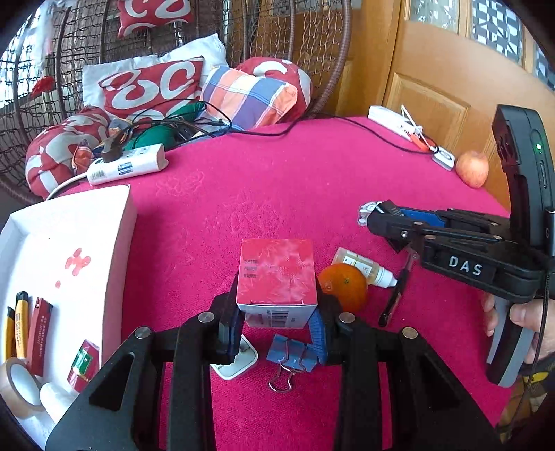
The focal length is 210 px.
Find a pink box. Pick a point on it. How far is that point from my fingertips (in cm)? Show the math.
Where the fingertips would meet: at (274, 282), depth ~ 13.1 cm
Pink box: at (276, 287), depth ~ 8.2 cm
Forward = object depth - fingertip depth = 8.2 - 13.1 = -4.9 cm
Right of the fingertips ~ 0.1 cm
Down from the fingertips ~ -1.1 cm
Total distance = sqrt(forward**2 + right**2 + down**2) = sqrt((-4.9)**2 + 0.1**2 + (-1.1)**2) = 5.0 cm
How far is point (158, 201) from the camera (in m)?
0.225
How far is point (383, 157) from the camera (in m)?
0.342
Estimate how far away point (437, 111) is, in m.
0.376
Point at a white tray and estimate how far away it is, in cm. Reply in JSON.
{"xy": [107, 229], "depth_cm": 14.3}
